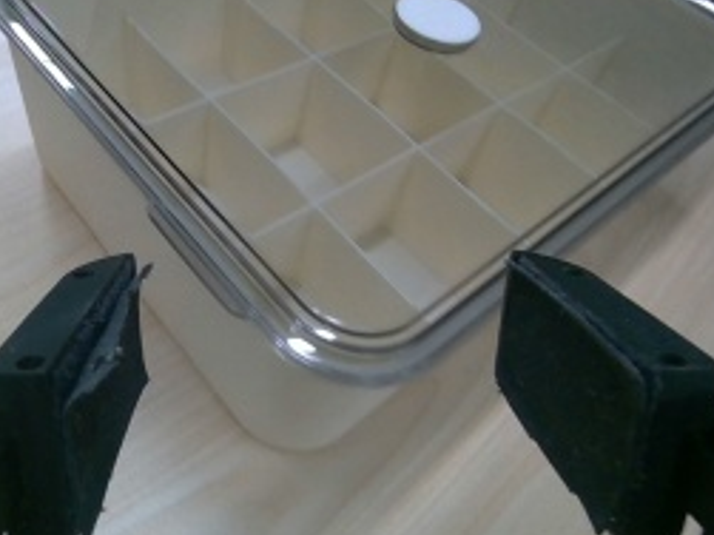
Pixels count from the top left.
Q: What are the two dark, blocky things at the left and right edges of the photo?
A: They are the fingers of the gripper.
Q: Is the point at x=473, y=468 further away from the camera than the point at x=556, y=249? Write 1 for yes and 0 for no.
A: 1
Q: Tell me by how much the disc at x=436, y=18 is farther from the camera than the point at x=601, y=291. In centimeters, please. Roughly is fine. Tell me briefly.
A: Roughly 16 centimeters.
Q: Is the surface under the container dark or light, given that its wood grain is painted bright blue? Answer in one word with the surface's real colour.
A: Beige
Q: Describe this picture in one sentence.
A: A cream storage box with a grid of compartments and a clear lid sits on a light wood-grain surface, between two dark gripper fingers.
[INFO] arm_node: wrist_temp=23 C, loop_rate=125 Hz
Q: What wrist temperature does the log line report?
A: 23 C
